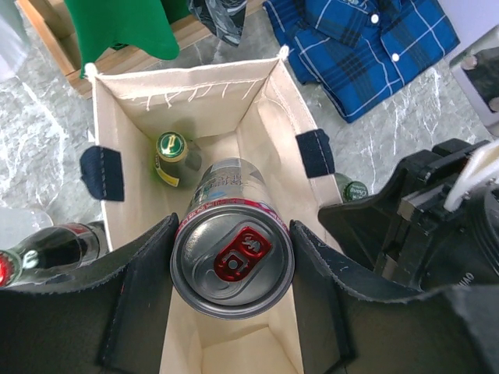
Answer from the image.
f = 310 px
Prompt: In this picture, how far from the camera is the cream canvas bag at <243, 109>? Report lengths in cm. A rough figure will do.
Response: Looks like 35 centimeters.

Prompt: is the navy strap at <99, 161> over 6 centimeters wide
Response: No

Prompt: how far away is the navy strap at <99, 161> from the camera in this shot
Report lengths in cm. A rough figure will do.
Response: It's 20 centimeters away.

